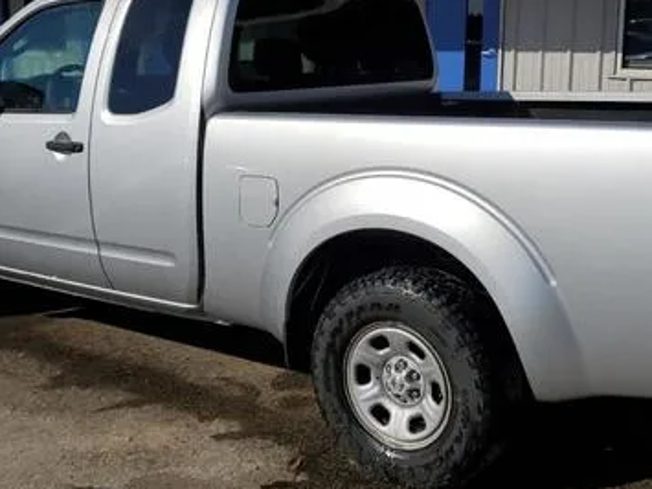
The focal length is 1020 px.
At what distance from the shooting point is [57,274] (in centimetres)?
494

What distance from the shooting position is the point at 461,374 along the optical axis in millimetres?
3409

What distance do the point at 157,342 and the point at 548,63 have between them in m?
6.70

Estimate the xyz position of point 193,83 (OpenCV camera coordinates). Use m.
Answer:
(-0.54, -0.66, 4.20)

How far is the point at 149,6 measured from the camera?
4.54 m

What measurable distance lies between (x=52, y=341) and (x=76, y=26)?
1.71 metres

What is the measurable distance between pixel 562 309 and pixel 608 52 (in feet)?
25.5

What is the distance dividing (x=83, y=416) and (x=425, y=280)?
177cm

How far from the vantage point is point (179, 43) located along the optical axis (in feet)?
14.3

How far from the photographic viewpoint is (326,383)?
3788 mm

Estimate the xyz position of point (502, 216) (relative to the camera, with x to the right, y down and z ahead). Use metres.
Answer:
(0.57, -0.09, 3.28)

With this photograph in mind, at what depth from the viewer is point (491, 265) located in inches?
129

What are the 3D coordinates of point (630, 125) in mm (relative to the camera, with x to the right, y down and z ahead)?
(918, -357, 3046)

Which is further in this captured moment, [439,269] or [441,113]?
[441,113]

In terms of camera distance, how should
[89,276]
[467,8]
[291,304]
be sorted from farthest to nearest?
[467,8], [89,276], [291,304]

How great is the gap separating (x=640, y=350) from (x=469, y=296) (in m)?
0.61

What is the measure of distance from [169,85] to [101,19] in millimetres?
628

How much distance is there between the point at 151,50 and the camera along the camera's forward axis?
4.50 m

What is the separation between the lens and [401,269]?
363cm

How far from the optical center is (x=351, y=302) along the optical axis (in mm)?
3660

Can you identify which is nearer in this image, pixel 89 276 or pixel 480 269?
pixel 480 269

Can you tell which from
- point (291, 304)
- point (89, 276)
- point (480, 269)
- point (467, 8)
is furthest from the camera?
point (467, 8)

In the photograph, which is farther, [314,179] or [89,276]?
[89,276]
